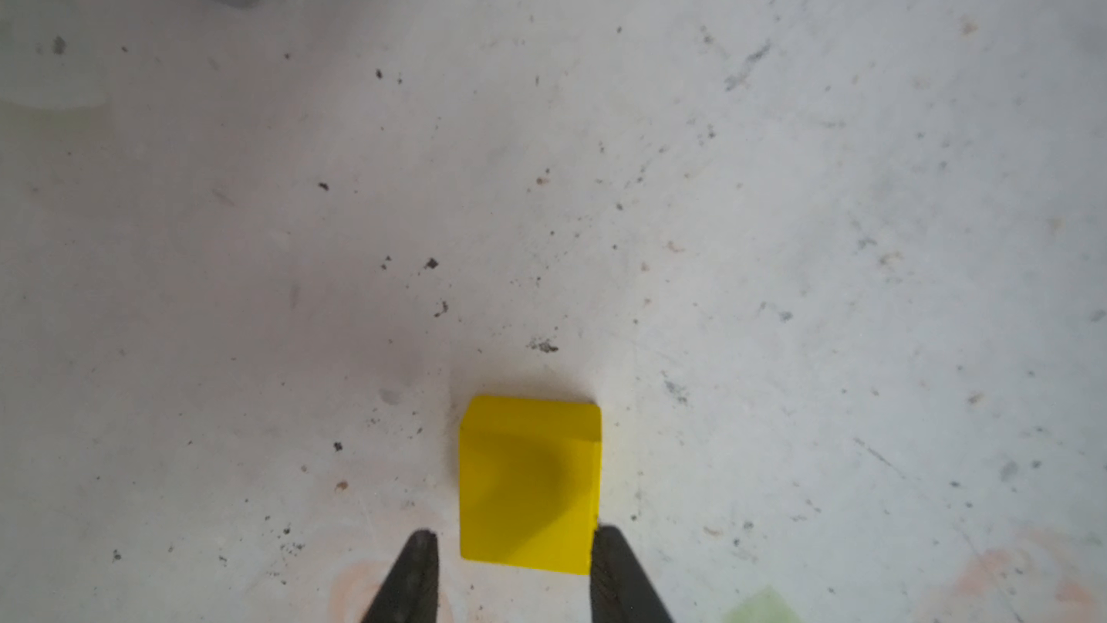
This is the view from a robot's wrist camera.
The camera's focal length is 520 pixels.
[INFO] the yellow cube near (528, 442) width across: 2.9 centimeters.
